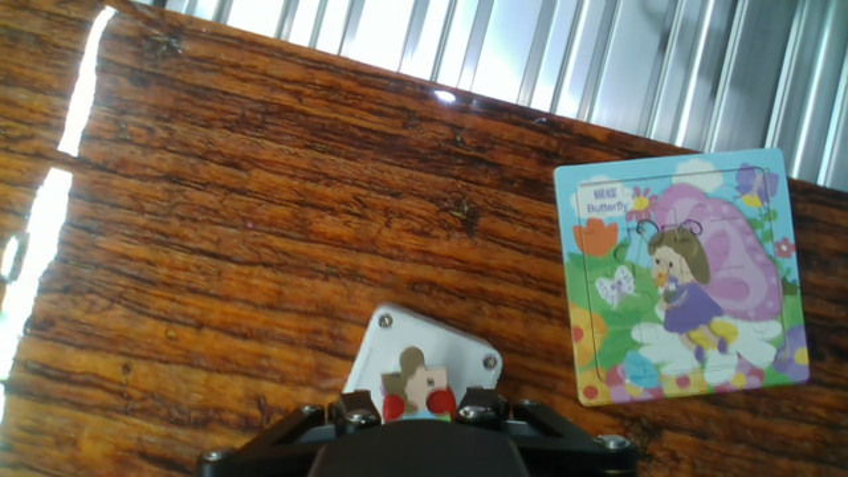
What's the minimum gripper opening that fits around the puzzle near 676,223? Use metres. 0.147 m
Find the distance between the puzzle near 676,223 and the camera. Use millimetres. 379 mm
